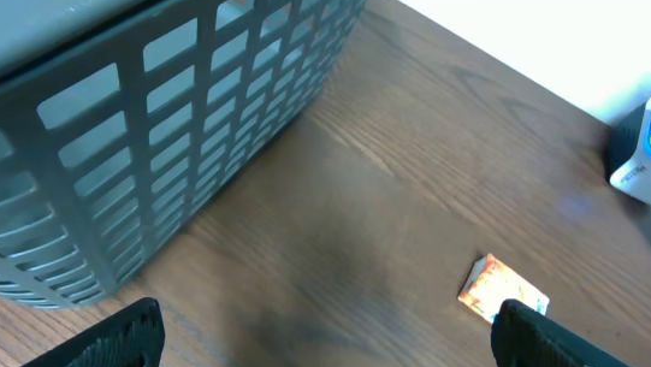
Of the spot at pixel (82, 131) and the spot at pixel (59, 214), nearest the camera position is the spot at pixel (82, 131).
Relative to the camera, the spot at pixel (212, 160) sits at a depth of 0.27 meters.
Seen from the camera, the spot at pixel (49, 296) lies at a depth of 0.23 meters.
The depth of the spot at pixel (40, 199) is 0.13 meters.
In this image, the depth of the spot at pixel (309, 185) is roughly 0.40 meters.
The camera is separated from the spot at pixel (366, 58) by 0.53 meters.
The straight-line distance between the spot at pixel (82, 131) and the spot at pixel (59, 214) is 0.04 meters.
